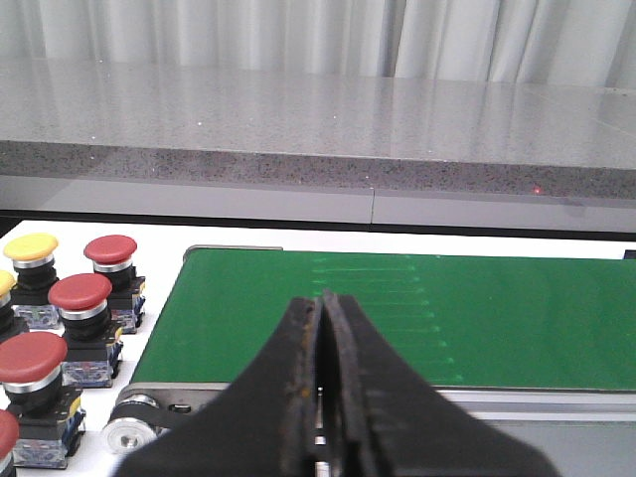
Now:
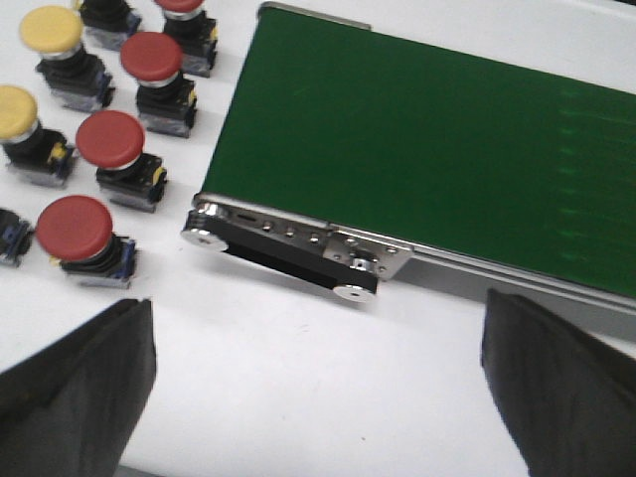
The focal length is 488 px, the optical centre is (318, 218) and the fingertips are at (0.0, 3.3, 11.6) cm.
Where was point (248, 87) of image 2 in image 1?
[176, 302]
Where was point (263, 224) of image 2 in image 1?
[198, 409]
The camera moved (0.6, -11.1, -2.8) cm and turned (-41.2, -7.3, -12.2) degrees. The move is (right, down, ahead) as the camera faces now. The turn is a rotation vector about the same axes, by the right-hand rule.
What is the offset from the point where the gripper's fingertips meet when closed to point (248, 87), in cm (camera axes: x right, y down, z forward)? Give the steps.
Same point in image 1: (176, 302)
Lens distortion: small
With the camera's turn undone = (176, 302) rotated by (41.2, 7.3, 12.2) degrees = (251, -107)
Shift in y = -107 - 87 = -194 px
Pixels from centre = -107 - 218 = -325 px
Depth = (focal length * move down - pixels from centre * move ahead) / shift = (488 * (-11.1) - (-325) * (-2.8)) / (-194) = (-5416.8 - 910) / (-194) = -6326.8 / (-194) = 32.6 cm
Right of the camera = (x - centre x) * depth / focal length = (248 - 318) * 32.6 / 488 = -4.7 cm
Down from the camera = (y - centre y) * depth / focal length = (87 - 218) * 32.6 / 488 = -8.8 cm
Offset = (right, down, depth) - fingertips = (-4.7, -8.8, 32.6) - (0.0, 3.3, 11.6) = (-4.7, -12.1, 21.0) cm
Between the fingers? no
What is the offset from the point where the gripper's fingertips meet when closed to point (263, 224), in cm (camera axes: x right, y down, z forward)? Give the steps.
Same point in image 1: (198, 409)
Lens distortion: small
With the camera's turn undone = (198, 409) rotated by (41.2, 7.3, 12.2) degrees = (266, 21)
Shift in y = 21 - 224 = -203 px
Pixels from centre = 21 - 218 = -197 px
Depth = (focal length * move down - pixels from centre * move ahead) / shift = (488 * (-11.1) - (-197) * (-2.8)) / (-203) = (-5416.8 - 551.6) / (-203) = -5968.4 / (-203) = 29.4 cm
Right of the camera = (x - centre x) * depth / focal length = (263 - 318) * 29.4 / 488 = -3.3 cm
Down from the camera = (y - centre y) * depth / focal length = (224 - 218) * 29.4 / 488 = 0.4 cm
Offset = (right, down, depth) - fingertips = (-3.3, 0.4, 29.4) - (0.0, 3.3, 11.6) = (-3.3, -2.9, 17.8) cm
Between the fingers? no
